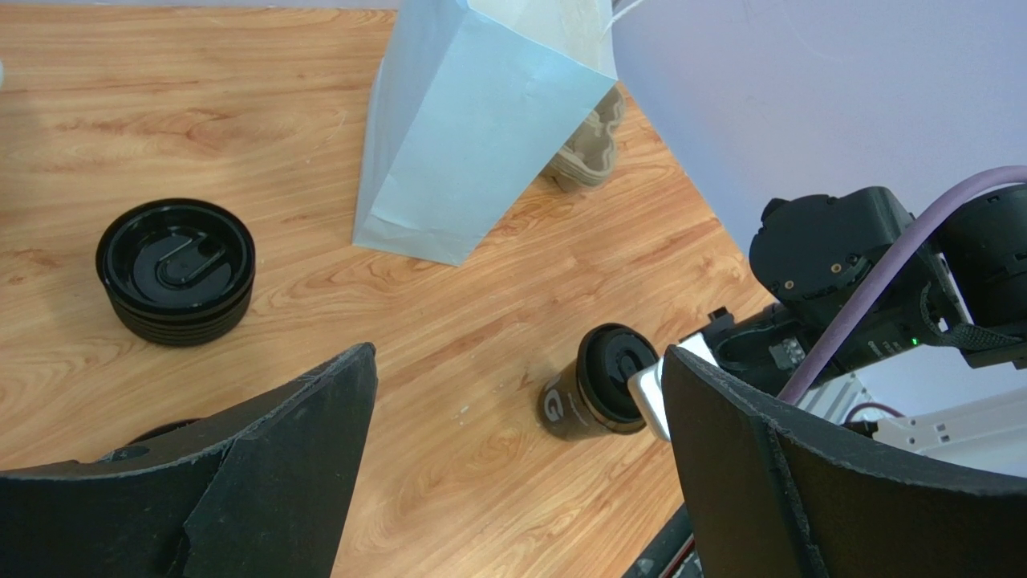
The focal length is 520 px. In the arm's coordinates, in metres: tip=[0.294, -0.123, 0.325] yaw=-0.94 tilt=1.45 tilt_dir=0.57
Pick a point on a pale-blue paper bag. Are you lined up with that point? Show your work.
Pale-blue paper bag: pixel (497, 73)
Going straight down, the gripper lands at: (321, 517)
Gap right in the picture ≈ 0.018 m
Gap up in the picture ≈ 0.237 m
Picture right, in the arm's axes = (cos(yaw), sin(yaw)) = (cos(-0.94), sin(-0.94)) = (0.590, -0.808)
Picture up, in the arm's axes = (-sin(yaw), cos(yaw)) = (0.808, 0.590)
Move = gap right × picture right + gap up × picture up = 0.018 × (0.590, -0.808) + 0.237 × (0.808, 0.590) = (0.202, 0.125) m
New position = tip + move = (0.294, -0.123) + (0.202, 0.125) = (0.496, 0.002) m
Distance to move = √(0.202² + 0.125²) = 0.238 m
Lined up (within 0.02 m)? 0.238 ≥ 0.02, so no
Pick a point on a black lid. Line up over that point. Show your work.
Black lid: pixel (176, 246)
Going straight down, the gripper lands at: (321, 517)
Gap right in the picture ≈ -0.144 m
Gap up in the picture ≈ 0.154 m
Picture right, in the arm's axes = (cos(yaw), sin(yaw)) = (cos(-0.94), sin(-0.94)) = (0.590, -0.808)
Picture up, in the arm's axes = (-sin(yaw), cos(yaw)) = (0.808, 0.590)
Move = gap right × picture right + gap up × picture up = -0.144 × (0.590, -0.808) + 0.154 × (0.808, 0.590) = (0.039, 0.207) m
New position = tip + move = (0.294, -0.123) + (0.039, 0.207) = (0.333, 0.084) m
Distance to move = √(0.039² + 0.207²) = 0.211 m
Lined up before moving (within 0.02 m)? 0.211 ≥ 0.02, so no
